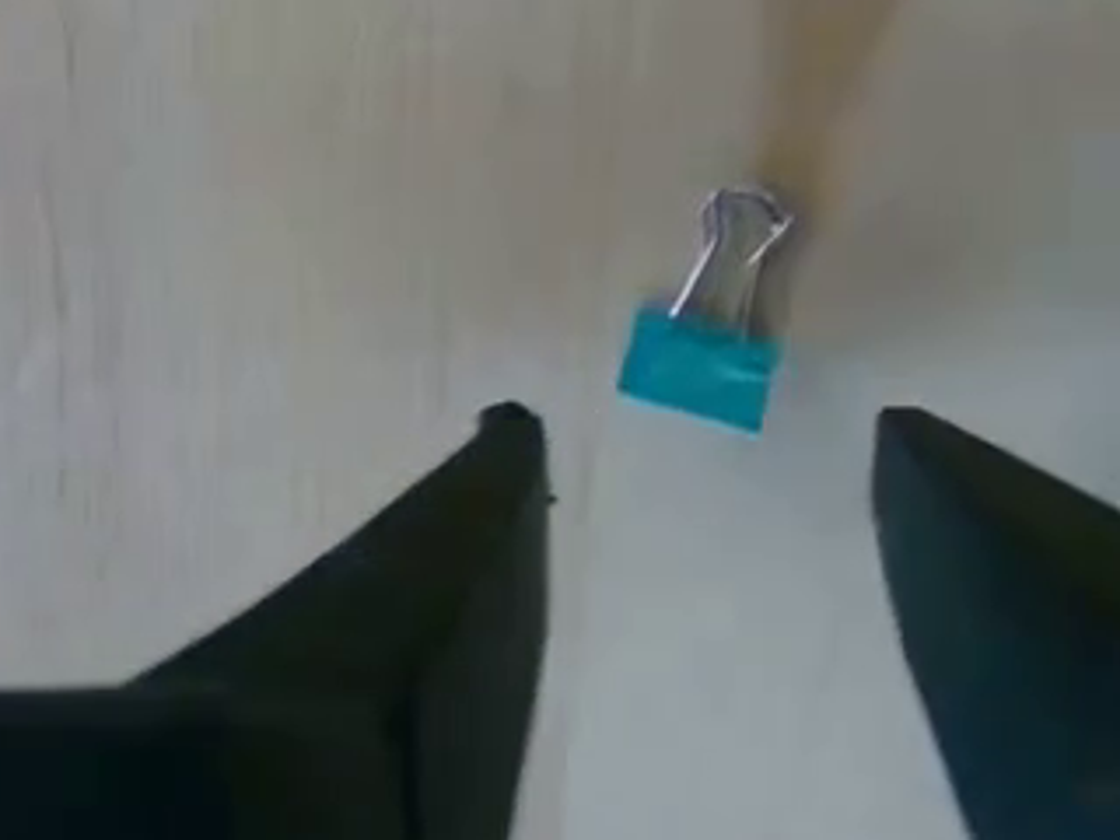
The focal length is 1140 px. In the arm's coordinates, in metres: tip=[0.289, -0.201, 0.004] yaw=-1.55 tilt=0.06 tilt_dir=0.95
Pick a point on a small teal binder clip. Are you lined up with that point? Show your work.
Small teal binder clip: pixel (698, 362)
Going straight down, the gripper lands at: (730, 414)
Gap right in the image ≈ -0.004 m
Gap up in the image ≈ 0.006 m
Image right, in the arm's axes = (cos(yaw), sin(yaw)) = (cos(-1.55), sin(-1.55)) = (0.021, -1.000)
Image up, in the arm's axes = (-sin(yaw), cos(yaw)) = (1.000, 0.021)
Move = gap right × image right + gap up × image up = -0.004 × (0.021, -1.000) + 0.006 × (1.000, 0.021) = (0.006, 0.004) m
Target = tip + move = (0.289, -0.201) + (0.006, 0.004) = (0.295, -0.197) m
Length of the move = √(0.006² + 0.004²) = 0.007 m
Lined up (within 0.02 m)? 0.007 < 0.02, so yes
